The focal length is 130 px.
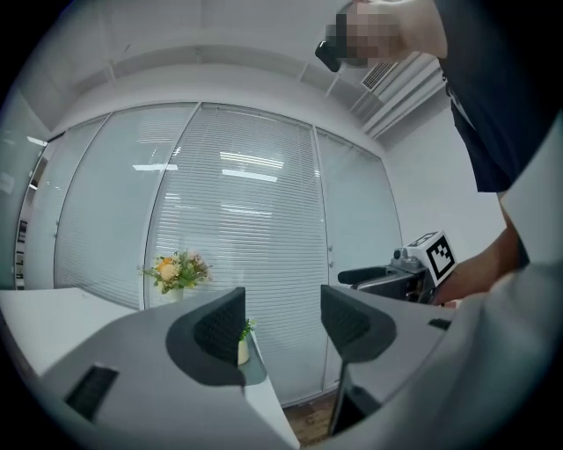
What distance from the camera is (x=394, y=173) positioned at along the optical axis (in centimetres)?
121.2

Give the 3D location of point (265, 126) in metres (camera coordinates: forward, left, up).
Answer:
(0.874, 0.126, 0.764)

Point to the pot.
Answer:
(244, 349)

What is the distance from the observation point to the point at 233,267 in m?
0.599

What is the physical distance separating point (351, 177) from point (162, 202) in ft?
4.414

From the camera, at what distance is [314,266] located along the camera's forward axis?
0.721 metres

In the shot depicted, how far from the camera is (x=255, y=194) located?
2.359ft

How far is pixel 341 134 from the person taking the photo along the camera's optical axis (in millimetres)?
1139

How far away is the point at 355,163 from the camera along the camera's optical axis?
3.649 feet

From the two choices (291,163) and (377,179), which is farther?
(377,179)

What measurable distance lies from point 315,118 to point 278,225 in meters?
1.171

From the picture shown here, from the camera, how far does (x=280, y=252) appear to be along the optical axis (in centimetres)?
68.2

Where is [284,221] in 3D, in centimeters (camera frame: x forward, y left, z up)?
(73.3, -1.7, 1.7)

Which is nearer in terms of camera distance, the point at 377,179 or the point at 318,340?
the point at 318,340

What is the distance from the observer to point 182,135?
640mm

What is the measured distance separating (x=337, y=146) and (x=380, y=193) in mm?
632

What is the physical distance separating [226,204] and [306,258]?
525 mm

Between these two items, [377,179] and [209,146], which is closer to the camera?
[209,146]
